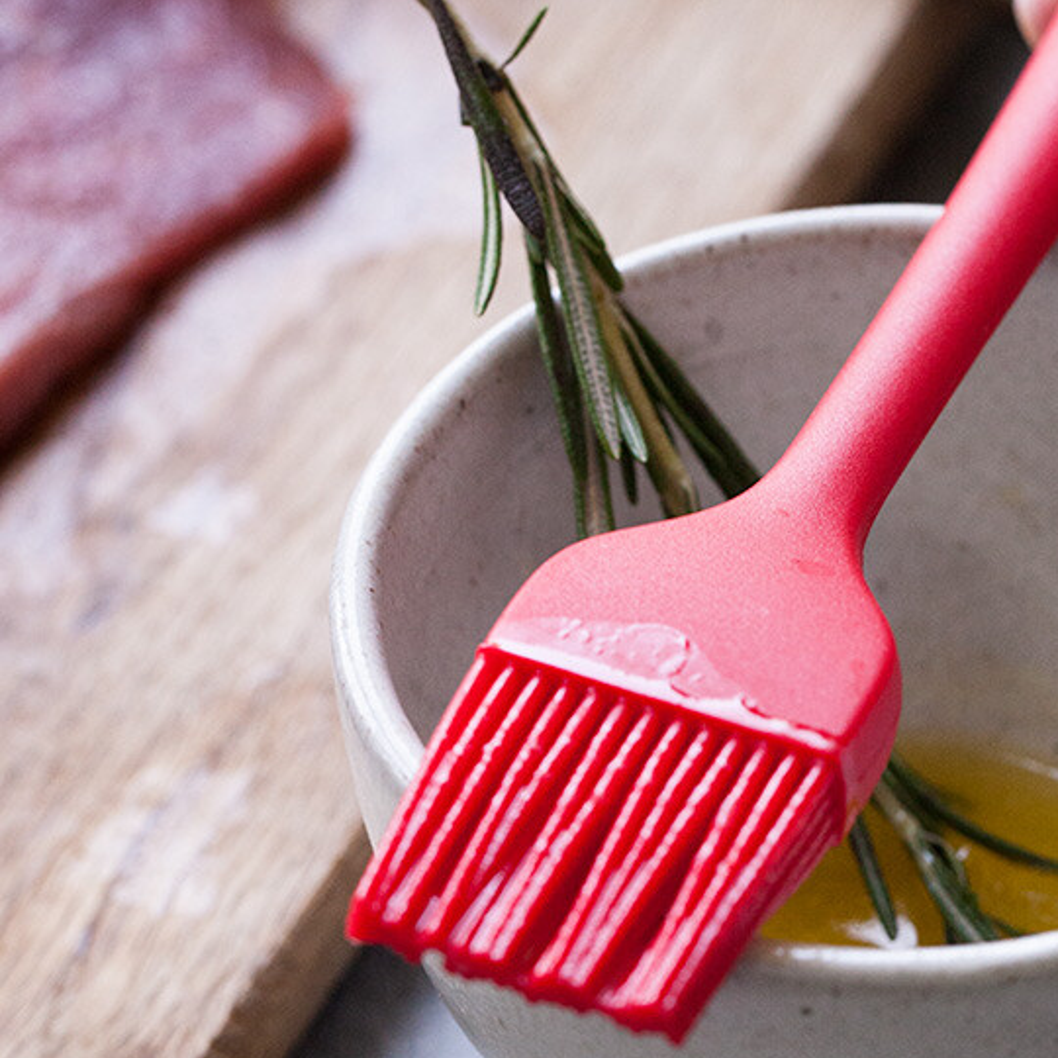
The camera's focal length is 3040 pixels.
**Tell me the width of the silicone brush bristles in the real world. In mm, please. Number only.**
33

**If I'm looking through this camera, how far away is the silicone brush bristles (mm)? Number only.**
306

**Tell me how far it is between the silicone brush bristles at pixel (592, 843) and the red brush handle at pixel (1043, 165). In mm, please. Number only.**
117

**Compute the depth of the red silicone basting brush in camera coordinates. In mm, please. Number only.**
332

